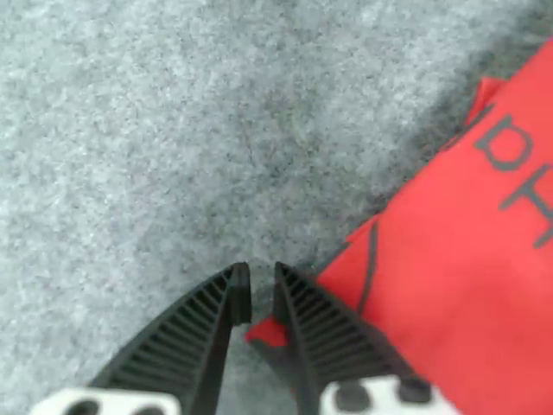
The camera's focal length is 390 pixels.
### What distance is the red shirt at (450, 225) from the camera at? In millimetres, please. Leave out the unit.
119

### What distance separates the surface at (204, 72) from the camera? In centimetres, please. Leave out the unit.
13.7

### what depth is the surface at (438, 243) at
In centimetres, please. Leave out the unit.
11.9

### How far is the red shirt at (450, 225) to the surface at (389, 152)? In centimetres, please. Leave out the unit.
3.0

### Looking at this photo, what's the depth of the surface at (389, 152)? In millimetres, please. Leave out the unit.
131

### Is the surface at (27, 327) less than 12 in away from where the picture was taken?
Yes.

